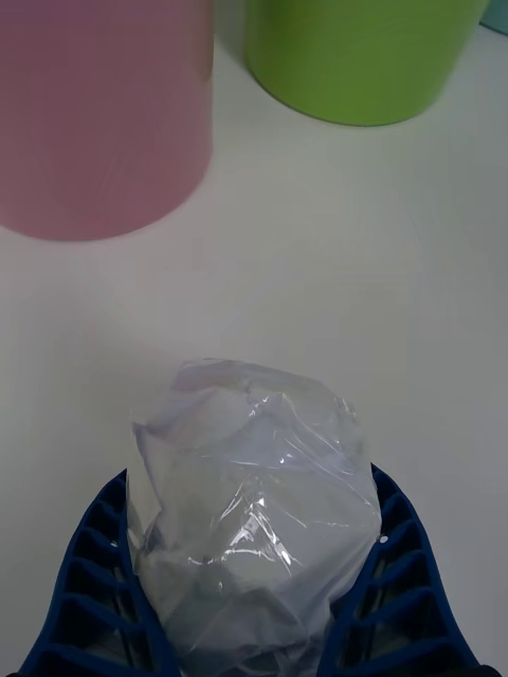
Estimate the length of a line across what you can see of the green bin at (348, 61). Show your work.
Physical span ≈ 13.4 cm
Opposite edges: (248, 62), (454, 62)
Span in pixels = 454 - 248 = 206 px
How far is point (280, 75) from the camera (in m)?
0.265
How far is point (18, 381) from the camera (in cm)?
19.0
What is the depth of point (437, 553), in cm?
17.0
